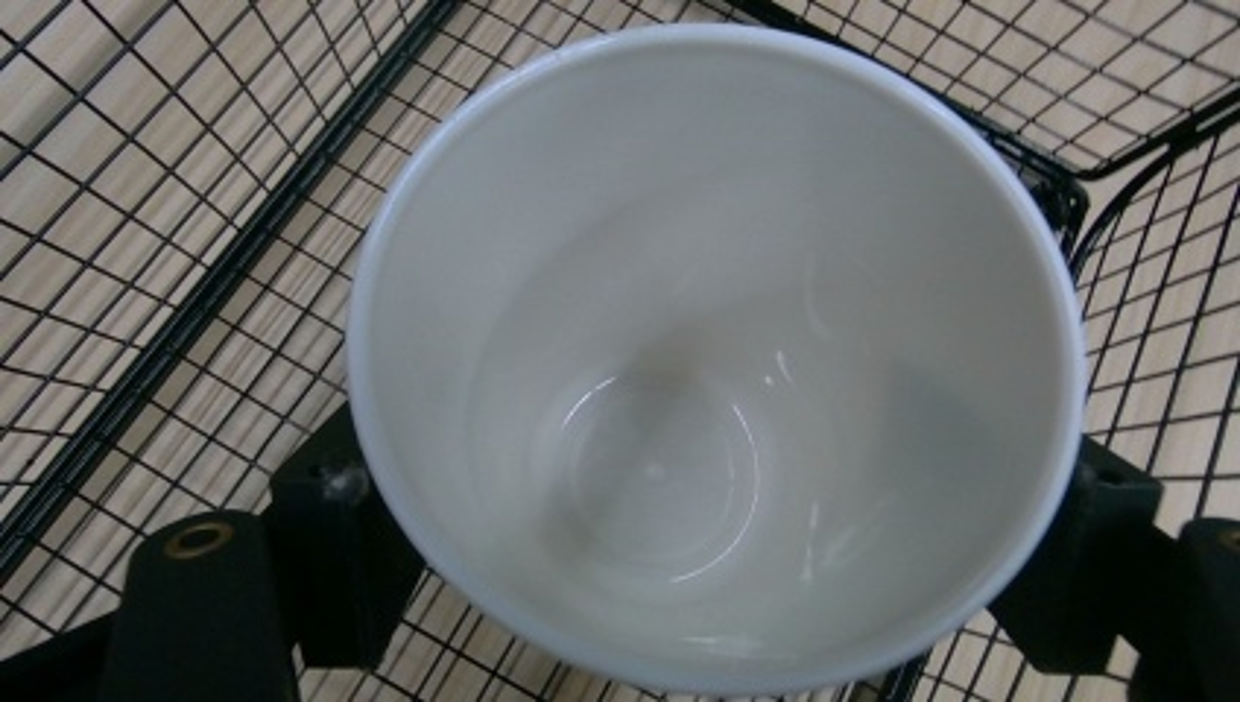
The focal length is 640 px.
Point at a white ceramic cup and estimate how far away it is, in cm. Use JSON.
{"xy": [758, 334], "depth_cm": 10.1}
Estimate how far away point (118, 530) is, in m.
0.153
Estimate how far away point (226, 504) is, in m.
0.156
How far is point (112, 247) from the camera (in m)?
0.169
